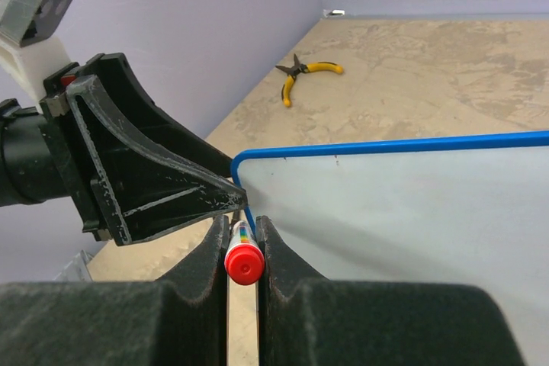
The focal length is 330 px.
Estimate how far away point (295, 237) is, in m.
0.245
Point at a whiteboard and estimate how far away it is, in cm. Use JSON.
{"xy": [430, 210], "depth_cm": 18.0}
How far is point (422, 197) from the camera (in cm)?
17.9
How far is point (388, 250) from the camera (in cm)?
20.9
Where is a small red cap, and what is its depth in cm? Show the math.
Location: (244, 263)
Endpoints: (244, 245), (244, 284)
Size in the image = 284 - 245 = 39 px
Physical size ≈ 1.0 cm
Distance = focal length × physical size / size in the image = 330 × 1.0 / 39 = 8.5 cm
